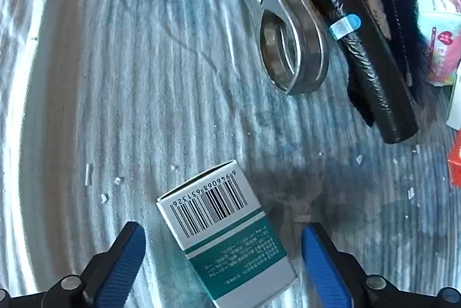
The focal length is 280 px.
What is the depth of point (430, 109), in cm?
20.4
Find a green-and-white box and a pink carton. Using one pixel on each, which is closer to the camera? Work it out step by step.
Green-and-white box: pixel (215, 218), depth ≈ 10.6 cm
Pink carton: pixel (444, 17), depth ≈ 13.5 cm
Comparison: 10.6 < 13.5
Closer to the camera: green-and-white box
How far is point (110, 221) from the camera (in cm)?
12.6
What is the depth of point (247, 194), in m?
0.112
